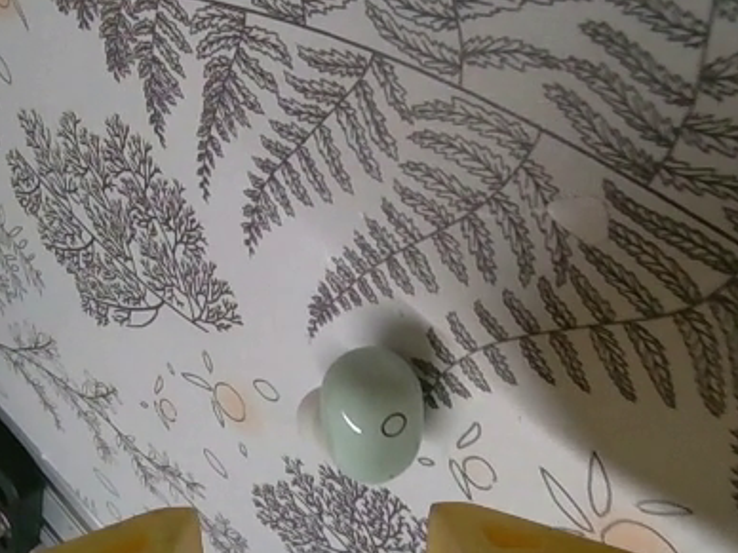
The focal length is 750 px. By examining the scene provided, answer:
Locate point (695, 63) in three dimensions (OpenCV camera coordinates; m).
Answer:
(0.032, -0.021, 0.075)

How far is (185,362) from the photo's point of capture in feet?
0.514

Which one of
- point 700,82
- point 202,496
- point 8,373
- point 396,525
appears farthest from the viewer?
point 8,373

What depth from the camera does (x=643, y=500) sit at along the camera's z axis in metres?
0.101

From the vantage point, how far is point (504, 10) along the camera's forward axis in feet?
0.275

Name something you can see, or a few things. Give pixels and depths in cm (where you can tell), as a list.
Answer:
- table (493,48): 8.7 cm
- loose earbud (310,415)

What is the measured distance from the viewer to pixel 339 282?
118mm

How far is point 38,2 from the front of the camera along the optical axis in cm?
13.6

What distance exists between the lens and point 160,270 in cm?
14.8

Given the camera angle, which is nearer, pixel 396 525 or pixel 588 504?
pixel 588 504

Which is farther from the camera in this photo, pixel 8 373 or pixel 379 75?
pixel 8 373

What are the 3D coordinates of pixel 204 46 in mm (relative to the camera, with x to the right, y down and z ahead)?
(-26, -36, 114)

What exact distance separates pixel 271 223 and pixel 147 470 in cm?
10.0

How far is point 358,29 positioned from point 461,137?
0.065 feet

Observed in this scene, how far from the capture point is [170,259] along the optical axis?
14.5 cm

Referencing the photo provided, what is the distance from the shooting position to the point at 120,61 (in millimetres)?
128

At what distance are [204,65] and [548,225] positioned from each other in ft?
0.198
